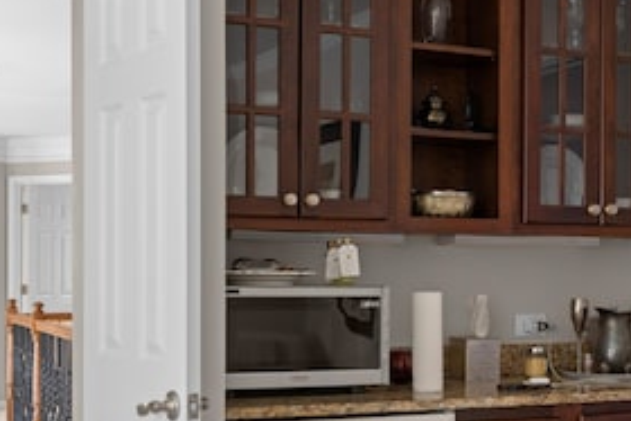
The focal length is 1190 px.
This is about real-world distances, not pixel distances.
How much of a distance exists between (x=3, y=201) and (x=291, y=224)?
8.74 meters

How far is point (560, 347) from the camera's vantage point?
4.23 meters

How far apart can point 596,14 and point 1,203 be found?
874 cm

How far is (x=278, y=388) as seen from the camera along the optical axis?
3448 mm

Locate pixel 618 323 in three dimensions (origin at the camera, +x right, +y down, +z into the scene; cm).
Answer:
(105, 39, 405)

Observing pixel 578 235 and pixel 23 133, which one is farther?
pixel 23 133

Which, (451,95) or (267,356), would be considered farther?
(451,95)

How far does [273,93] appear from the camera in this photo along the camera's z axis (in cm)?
353

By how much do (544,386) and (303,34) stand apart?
133cm

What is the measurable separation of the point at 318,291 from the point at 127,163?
69 centimetres

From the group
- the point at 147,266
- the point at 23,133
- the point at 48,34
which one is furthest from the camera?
the point at 23,133

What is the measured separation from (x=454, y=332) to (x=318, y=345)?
2.62 ft

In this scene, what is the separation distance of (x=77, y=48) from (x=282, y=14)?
1.19 m

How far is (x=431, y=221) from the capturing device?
375cm

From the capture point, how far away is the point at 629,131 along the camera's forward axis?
13.1 ft

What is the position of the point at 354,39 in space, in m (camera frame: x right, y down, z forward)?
(0.12, -0.52, 3.64)

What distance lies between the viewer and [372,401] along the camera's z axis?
3.34m

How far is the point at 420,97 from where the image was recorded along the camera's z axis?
4048mm

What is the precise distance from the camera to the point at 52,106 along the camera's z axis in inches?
378

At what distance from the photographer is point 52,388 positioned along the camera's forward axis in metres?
6.94

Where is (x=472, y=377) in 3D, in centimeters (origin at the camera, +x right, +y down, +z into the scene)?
(50, 53, 376)

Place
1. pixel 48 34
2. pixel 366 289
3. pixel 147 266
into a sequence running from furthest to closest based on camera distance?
pixel 48 34 > pixel 366 289 > pixel 147 266

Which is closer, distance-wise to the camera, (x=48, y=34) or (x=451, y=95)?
(x=451, y=95)
